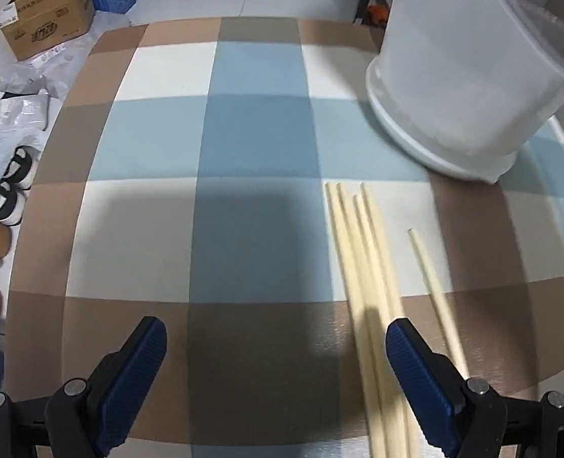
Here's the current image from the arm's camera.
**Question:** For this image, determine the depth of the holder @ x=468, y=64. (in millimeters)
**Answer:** 101mm

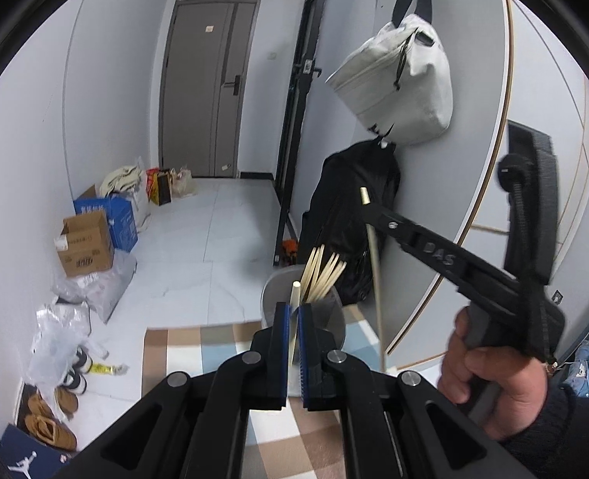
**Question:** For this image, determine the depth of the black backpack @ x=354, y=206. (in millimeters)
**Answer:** 482mm

